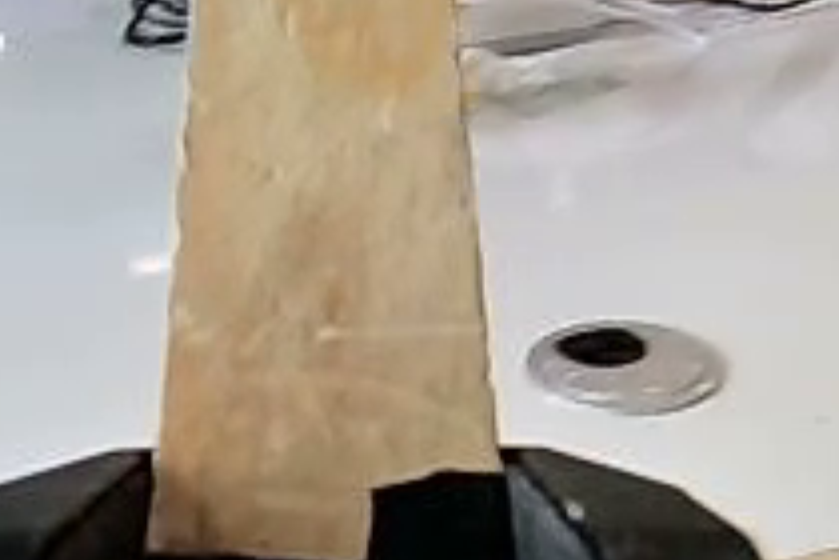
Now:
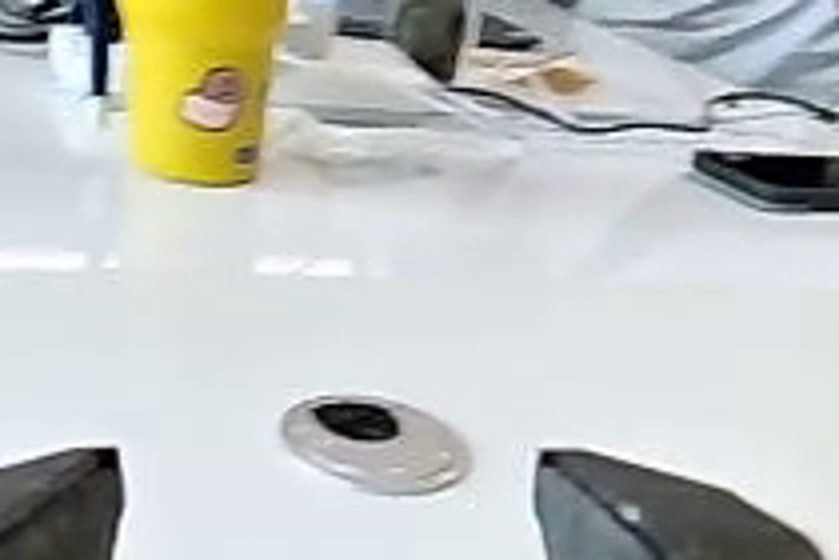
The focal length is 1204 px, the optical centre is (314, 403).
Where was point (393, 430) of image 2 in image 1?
[641, 350]
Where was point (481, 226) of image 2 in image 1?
[683, 130]
